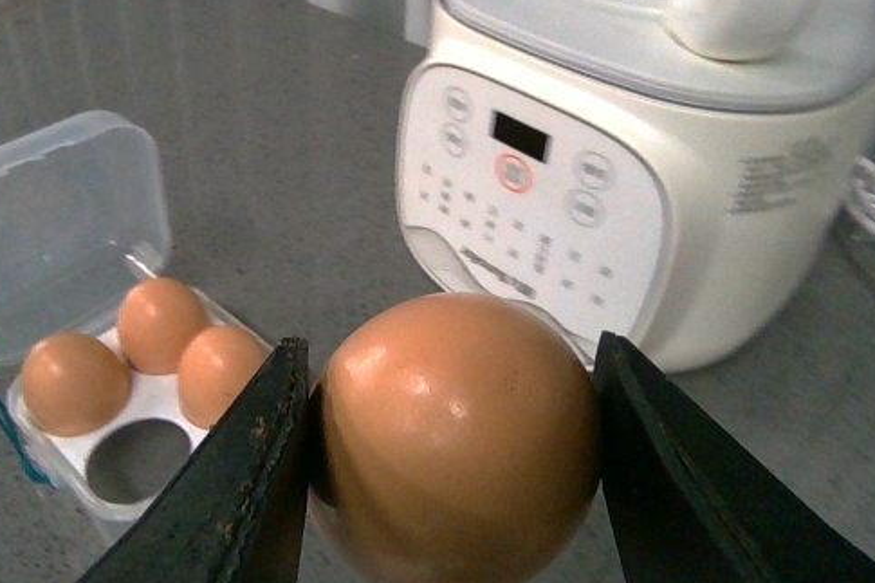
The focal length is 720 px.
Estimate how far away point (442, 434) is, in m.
0.085
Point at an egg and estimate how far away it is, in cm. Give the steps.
Location: (453, 443)
Edges: (314, 444), (599, 450)
Apparent size = √((599 − 314)² + (450 − 444)²) = 285 px
Real size ≈ 3.6 cm
Depth = focal length × real size ÷ apparent size = 720 × 3.6 ÷ 285 = 9.1 cm
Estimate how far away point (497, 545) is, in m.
0.084
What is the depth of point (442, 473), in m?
0.084
